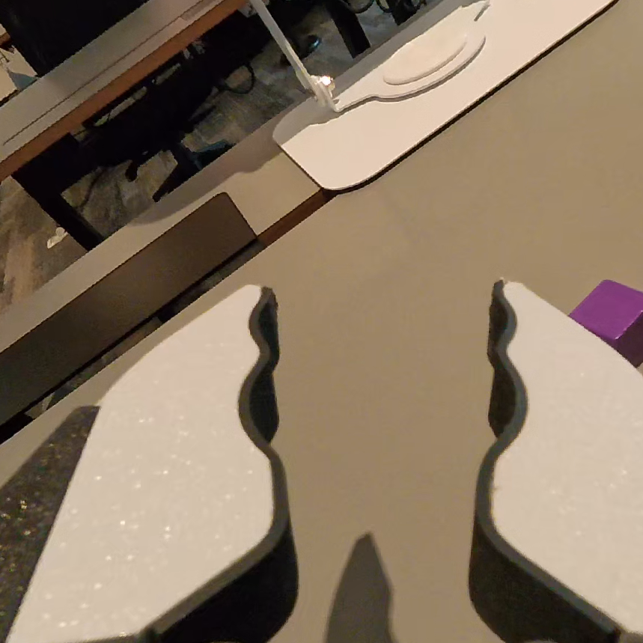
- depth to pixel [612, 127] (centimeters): 27.4
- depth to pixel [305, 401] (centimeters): 26.0
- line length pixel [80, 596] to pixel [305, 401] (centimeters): 19.3
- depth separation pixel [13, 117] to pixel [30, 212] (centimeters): 210.2
